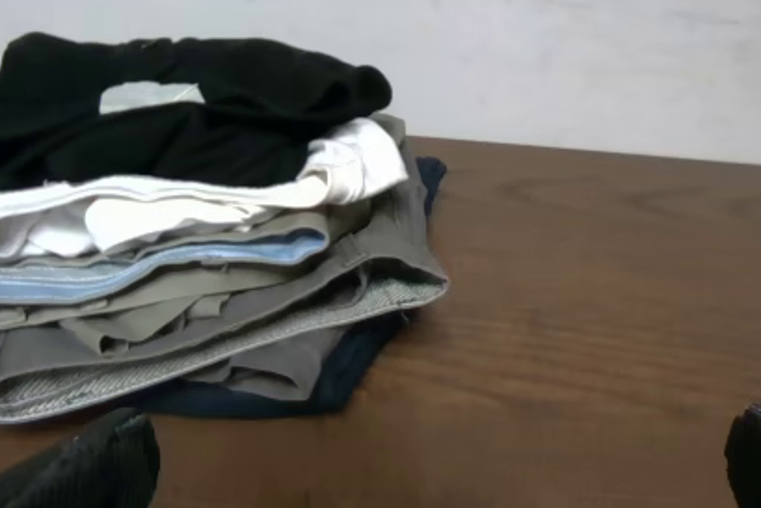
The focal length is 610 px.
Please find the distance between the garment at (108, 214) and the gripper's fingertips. The separation between the fingertips and the garment at (108, 214) measures 20 centimeters.
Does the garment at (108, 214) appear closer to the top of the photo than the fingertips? Yes.
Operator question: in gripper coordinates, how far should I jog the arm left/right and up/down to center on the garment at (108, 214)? To center the garment at (108, 214) on the tool axis, the gripper moves 13 centimeters left and 3 centimeters down.
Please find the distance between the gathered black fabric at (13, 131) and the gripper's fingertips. The separation between the fingertips and the gathered black fabric at (13, 131) measures 25 centimeters.
